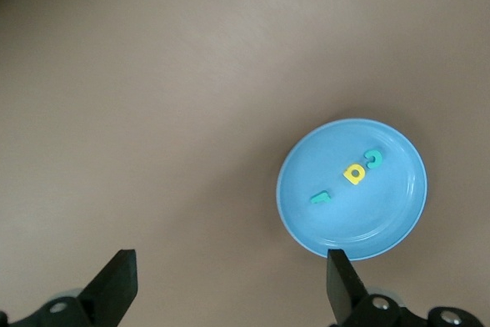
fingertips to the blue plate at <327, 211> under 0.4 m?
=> yep
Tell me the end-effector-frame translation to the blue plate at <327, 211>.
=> 0.115 m right, 0.072 m down, 0.286 m forward
